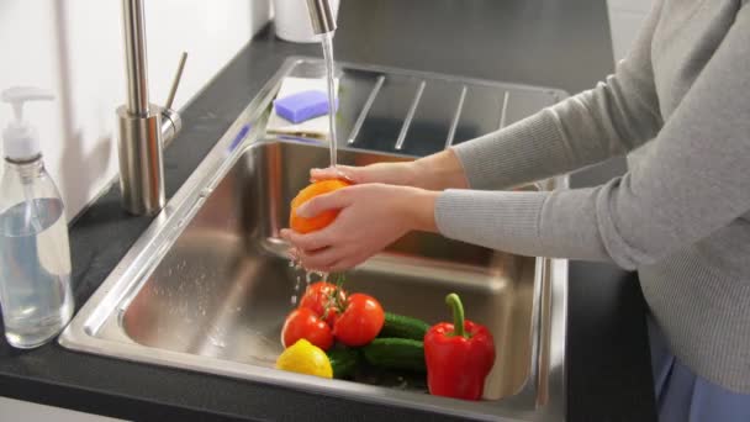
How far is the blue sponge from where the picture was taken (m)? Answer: 1.90
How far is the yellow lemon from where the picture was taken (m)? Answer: 1.48
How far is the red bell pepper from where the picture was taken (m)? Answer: 1.52
